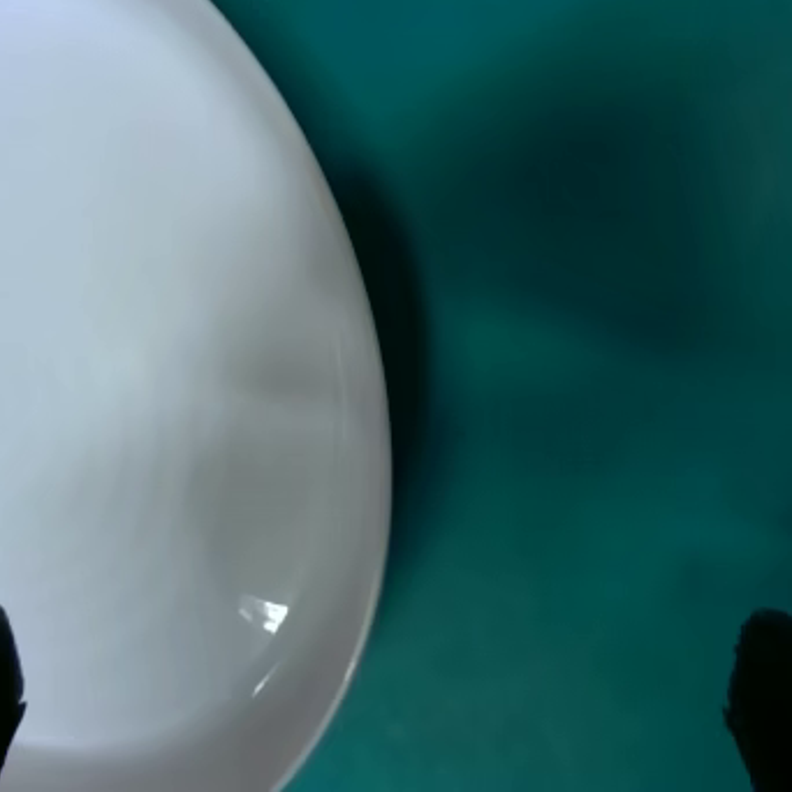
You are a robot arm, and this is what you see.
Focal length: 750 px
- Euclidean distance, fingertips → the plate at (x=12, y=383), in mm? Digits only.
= 91
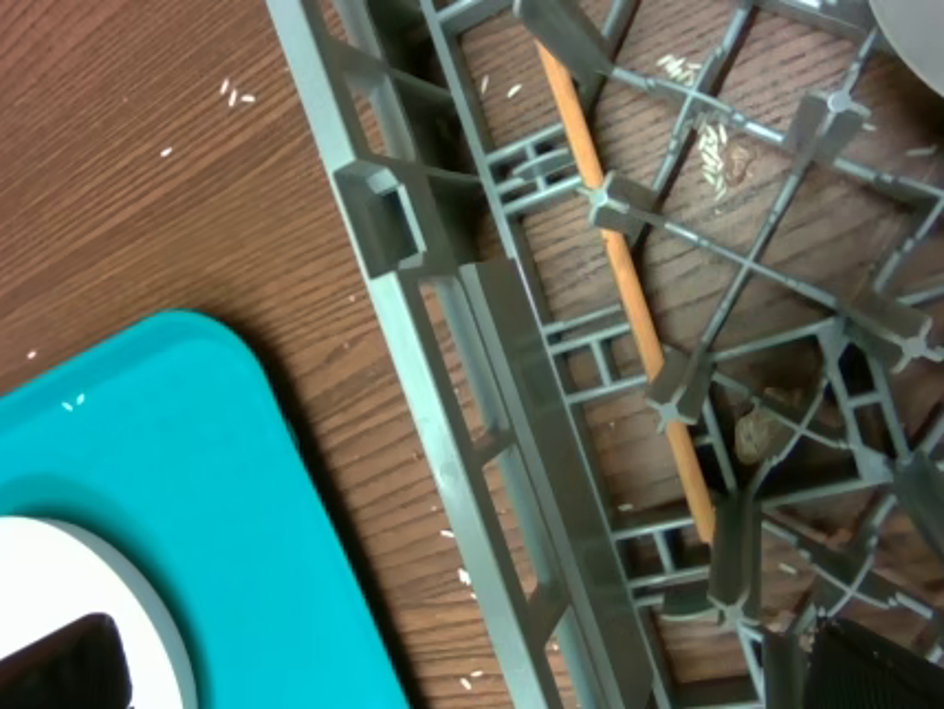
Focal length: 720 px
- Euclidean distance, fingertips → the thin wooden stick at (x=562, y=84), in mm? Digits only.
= 193
